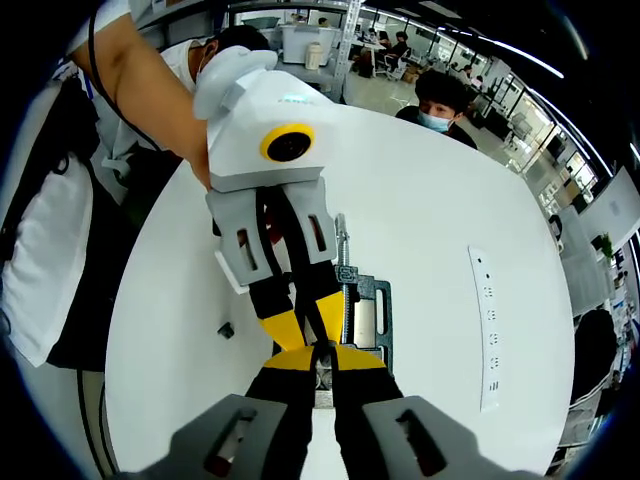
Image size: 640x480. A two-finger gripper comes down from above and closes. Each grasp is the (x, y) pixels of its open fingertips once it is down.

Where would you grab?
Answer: [[215, 320], [240, 345]]

